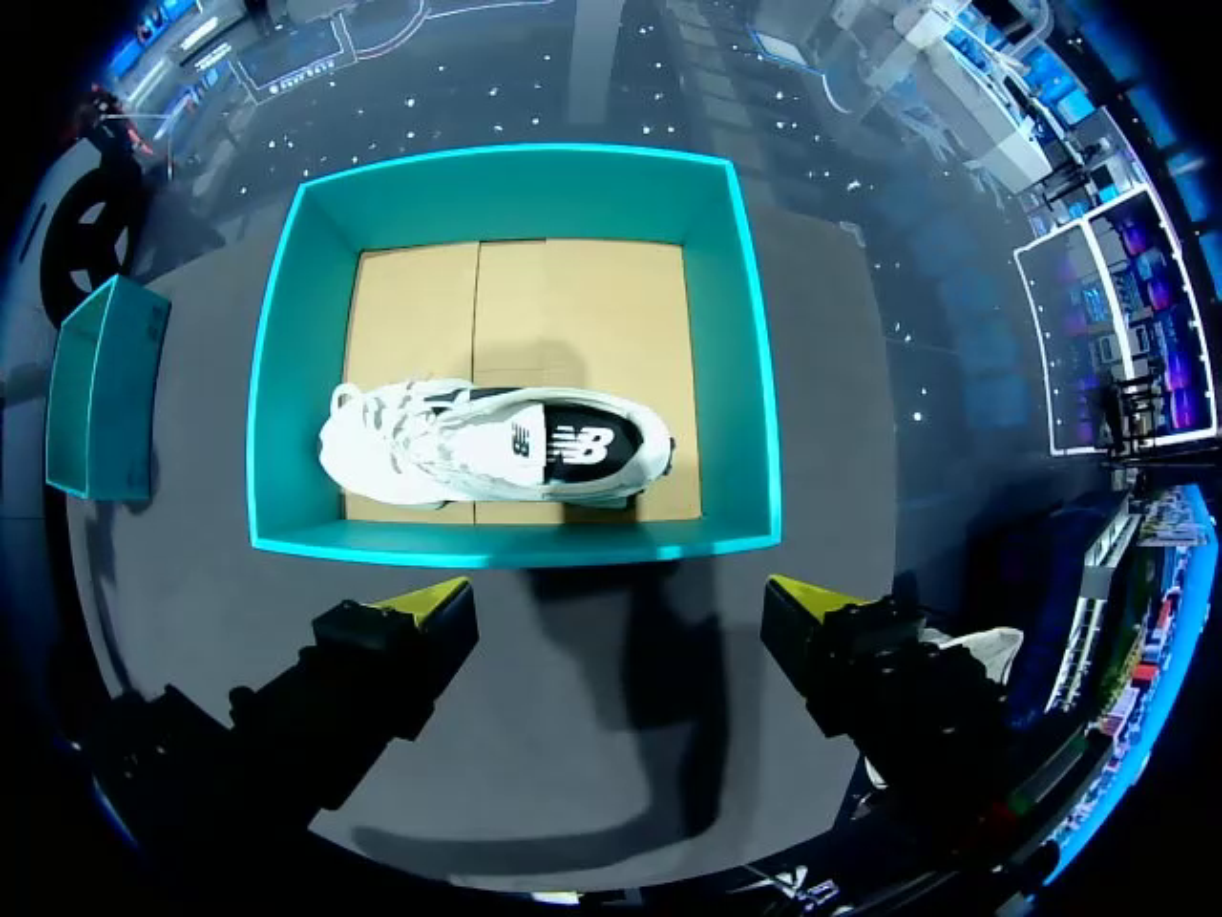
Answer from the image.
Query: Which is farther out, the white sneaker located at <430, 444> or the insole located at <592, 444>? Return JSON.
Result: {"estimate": "insole"}
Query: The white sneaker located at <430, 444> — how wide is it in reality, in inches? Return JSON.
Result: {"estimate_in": 3}
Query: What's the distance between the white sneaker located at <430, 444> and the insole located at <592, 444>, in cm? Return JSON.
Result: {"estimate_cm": 13}
